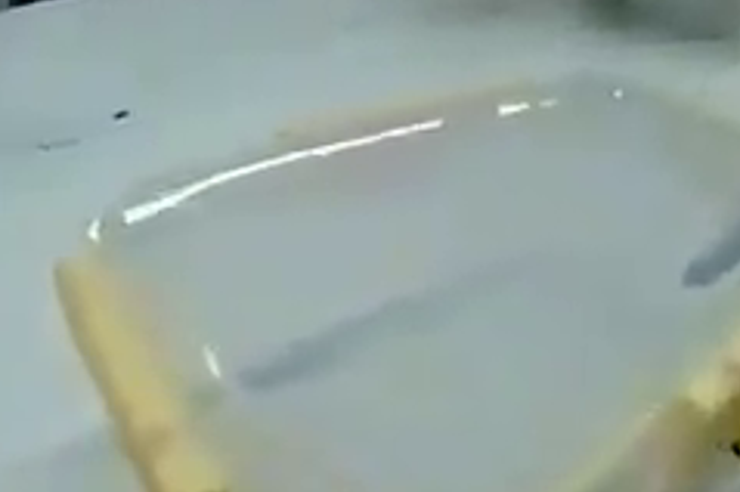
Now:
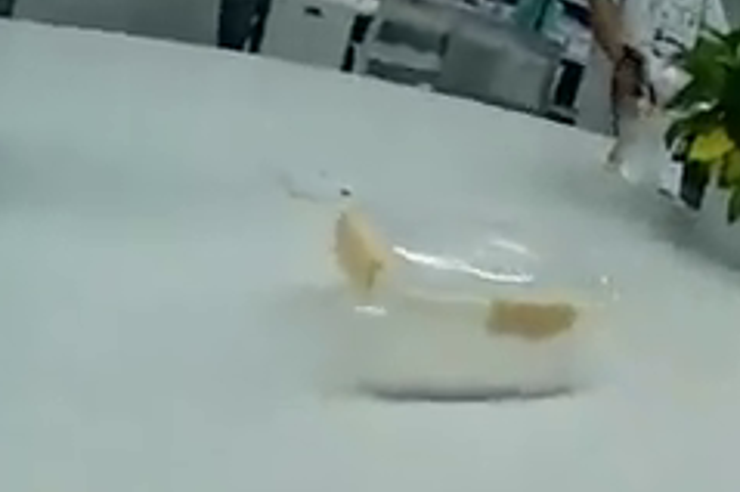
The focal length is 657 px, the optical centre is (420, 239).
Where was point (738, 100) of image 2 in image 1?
out of view
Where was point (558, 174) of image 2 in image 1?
out of view
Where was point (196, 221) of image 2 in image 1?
out of view
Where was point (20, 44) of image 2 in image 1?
out of view
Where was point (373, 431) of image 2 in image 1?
out of view
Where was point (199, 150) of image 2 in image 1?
out of view
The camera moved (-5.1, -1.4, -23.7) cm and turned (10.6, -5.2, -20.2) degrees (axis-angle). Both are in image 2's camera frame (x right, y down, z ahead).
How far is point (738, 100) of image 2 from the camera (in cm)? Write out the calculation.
Match in image 1: out of view, so can't triangulate
Depth by eye ≈ 78.6 cm
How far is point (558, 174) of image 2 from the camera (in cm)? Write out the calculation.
Match in image 1: out of view, so can't triangulate
Depth by eye ≈ 97.4 cm
